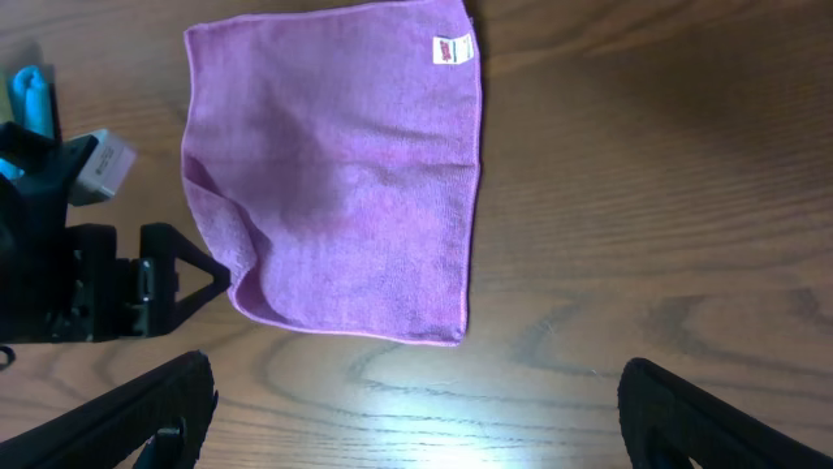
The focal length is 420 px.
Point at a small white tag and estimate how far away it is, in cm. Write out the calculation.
Position in the image: (452, 50)
Edge pixels: (434, 51), (473, 48)
Apparent size = √((473 - 434)² + (51 - 48)²) = 39 px
True size ≈ 3.2 cm
Depth = focal length × true size / apparent size = 420 × 3.2 / 39 = 34.5 cm
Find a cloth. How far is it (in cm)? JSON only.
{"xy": [331, 160], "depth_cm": 37.6}
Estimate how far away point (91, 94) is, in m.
0.49
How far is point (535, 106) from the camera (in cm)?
32.0
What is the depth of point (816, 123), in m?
0.26
